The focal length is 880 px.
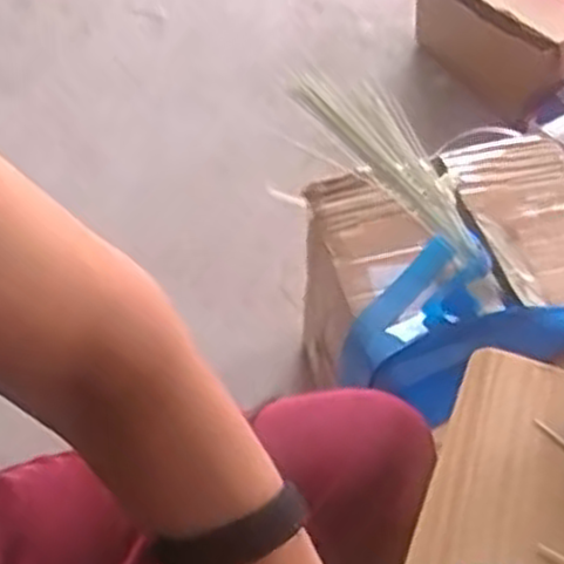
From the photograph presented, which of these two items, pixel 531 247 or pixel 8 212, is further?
pixel 531 247

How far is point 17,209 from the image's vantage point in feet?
1.203

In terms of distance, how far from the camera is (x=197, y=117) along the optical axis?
178.1cm

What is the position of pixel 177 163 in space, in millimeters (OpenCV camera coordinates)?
(-198, -225, 1738)

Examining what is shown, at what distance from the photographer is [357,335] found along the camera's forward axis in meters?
0.999

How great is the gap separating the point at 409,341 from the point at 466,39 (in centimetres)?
99.1

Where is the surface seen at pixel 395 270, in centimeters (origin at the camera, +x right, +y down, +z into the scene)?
(13.3, -1.3, 102.4)

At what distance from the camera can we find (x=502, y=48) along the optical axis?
5.567 ft

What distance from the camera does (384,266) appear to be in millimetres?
1032

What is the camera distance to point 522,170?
1142 mm

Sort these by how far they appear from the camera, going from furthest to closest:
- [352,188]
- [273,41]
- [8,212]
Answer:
[273,41] > [352,188] > [8,212]

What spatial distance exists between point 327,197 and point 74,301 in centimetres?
74.1

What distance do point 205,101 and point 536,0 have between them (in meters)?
0.666

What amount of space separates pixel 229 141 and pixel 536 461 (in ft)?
3.901

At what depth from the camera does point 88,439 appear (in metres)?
0.408

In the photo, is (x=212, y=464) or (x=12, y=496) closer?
(x=212, y=464)

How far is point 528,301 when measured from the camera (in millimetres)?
1008

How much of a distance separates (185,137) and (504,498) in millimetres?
1279

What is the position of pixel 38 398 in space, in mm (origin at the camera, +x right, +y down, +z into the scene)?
(-109, 53, 399)

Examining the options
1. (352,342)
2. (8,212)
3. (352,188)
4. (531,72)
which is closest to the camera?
(8,212)

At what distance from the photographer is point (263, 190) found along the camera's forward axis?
1.599 metres

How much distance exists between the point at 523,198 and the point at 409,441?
21.10 inches

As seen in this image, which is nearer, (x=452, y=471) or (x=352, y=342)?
(x=452, y=471)
